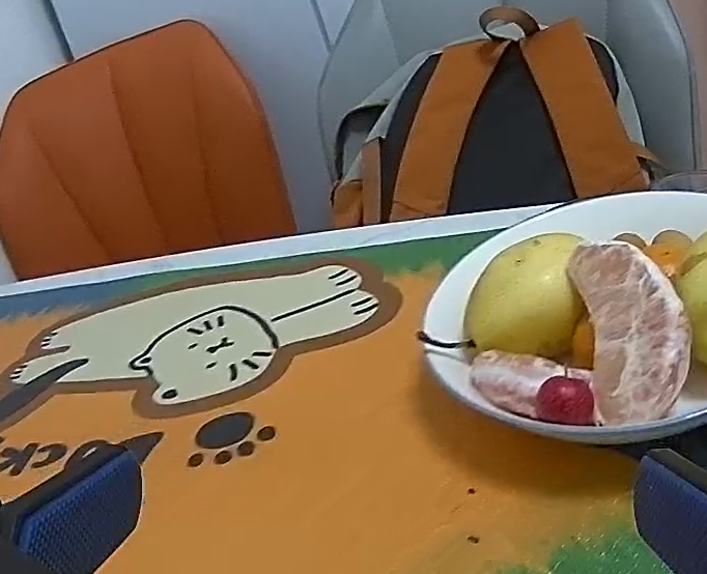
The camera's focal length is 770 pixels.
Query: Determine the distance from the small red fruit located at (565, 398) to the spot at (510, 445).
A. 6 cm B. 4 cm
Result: A
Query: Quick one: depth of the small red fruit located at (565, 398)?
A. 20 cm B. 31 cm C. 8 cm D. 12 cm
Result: B
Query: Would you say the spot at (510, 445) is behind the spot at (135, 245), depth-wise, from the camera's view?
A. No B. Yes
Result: A
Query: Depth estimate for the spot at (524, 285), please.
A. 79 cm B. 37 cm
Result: B
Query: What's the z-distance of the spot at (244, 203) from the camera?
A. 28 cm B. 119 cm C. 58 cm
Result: B
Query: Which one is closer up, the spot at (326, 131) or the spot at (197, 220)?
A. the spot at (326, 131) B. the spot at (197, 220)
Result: A
